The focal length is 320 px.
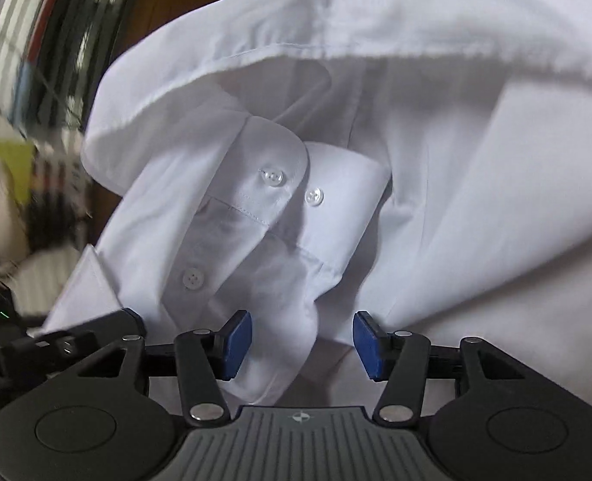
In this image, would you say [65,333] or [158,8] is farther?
[158,8]

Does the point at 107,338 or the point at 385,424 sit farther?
the point at 107,338

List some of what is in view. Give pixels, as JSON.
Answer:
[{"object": "buttoned cuff", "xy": [294, 185]}, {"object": "shirt", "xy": [484, 168]}]

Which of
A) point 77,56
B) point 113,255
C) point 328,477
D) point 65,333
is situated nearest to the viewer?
point 328,477

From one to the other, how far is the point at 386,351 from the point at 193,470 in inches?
3.09

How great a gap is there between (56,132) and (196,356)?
505 millimetres

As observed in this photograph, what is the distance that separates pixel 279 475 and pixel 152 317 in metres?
0.117

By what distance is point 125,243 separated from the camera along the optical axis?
0.162m

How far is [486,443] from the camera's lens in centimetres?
4.5

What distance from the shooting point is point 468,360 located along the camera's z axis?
8.0cm

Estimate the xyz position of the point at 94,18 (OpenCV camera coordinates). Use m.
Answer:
(-0.326, -0.357, 0.342)

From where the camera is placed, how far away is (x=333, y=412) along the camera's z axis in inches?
2.46

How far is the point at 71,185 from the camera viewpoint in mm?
423

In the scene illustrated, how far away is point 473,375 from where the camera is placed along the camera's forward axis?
2.80 inches

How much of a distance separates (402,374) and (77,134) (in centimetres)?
54.0

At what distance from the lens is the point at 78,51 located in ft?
1.151

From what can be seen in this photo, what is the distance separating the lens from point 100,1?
0.334 meters

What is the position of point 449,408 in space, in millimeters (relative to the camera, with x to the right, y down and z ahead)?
(35, 39, 60)
